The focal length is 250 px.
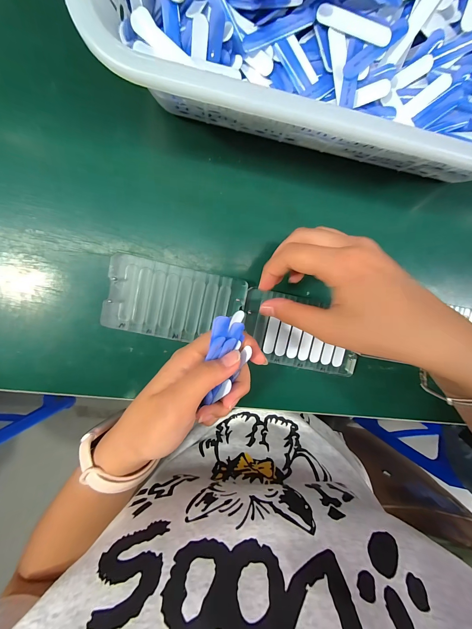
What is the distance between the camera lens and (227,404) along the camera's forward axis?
0.19 meters

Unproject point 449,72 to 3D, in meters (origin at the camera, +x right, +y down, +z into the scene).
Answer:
(0.152, -0.173, 0.176)

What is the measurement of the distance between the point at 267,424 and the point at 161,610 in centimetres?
17.7

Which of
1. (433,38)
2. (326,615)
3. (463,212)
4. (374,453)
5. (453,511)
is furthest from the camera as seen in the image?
(374,453)

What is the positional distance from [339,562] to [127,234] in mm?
283

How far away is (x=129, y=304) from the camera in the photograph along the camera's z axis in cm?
22.5

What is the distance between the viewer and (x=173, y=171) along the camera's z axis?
22.6 centimetres

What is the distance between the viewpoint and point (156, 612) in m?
0.13

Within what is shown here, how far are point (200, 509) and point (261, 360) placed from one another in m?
0.11

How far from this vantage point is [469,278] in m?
0.26

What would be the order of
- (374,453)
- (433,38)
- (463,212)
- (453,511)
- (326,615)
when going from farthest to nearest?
(374,453) → (453,511) → (463,212) → (433,38) → (326,615)

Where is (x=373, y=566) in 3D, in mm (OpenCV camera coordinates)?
(80, 146, 143)

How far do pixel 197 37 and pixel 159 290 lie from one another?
0.585 feet

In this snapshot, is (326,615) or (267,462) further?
(267,462)

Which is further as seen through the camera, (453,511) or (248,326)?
(453,511)

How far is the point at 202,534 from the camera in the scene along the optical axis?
15.7 cm

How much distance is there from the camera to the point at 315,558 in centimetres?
14.7

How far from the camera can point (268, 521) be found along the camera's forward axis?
16.5 centimetres

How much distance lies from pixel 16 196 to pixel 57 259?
6.2 cm

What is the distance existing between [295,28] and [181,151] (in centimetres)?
11.5

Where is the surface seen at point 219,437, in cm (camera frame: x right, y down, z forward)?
(-1.7, 13.2, 26.6)

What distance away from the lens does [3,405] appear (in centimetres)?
95.5

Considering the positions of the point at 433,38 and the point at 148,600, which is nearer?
the point at 148,600
